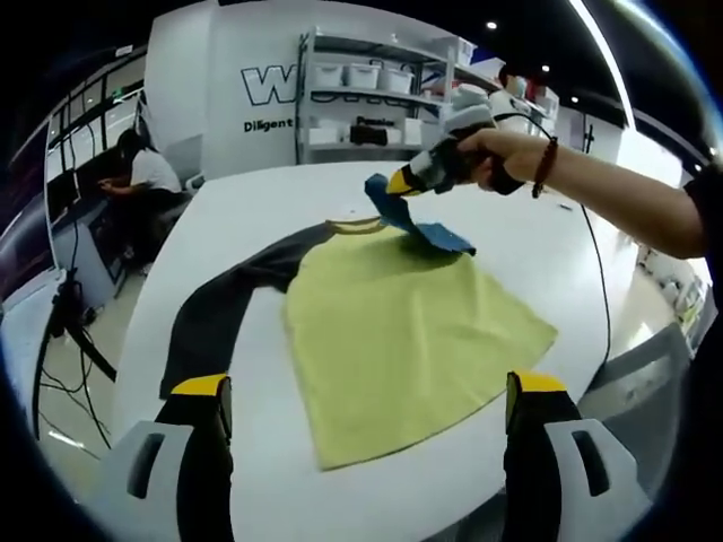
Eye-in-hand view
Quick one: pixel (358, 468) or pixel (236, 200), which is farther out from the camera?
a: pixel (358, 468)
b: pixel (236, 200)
b
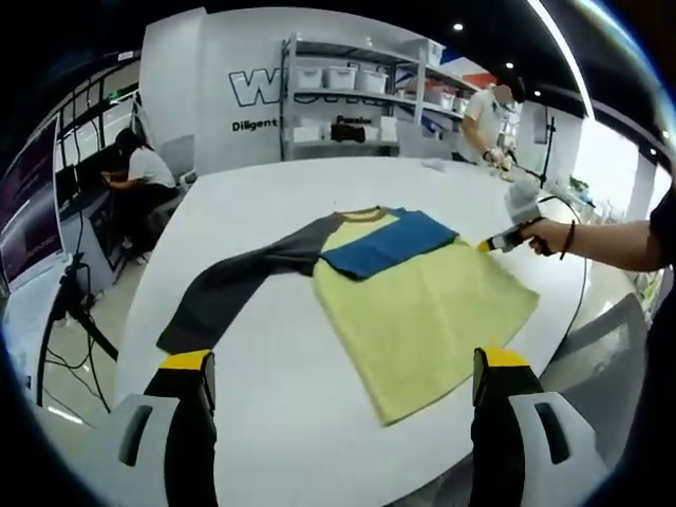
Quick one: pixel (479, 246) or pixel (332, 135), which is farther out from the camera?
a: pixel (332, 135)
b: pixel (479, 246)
a
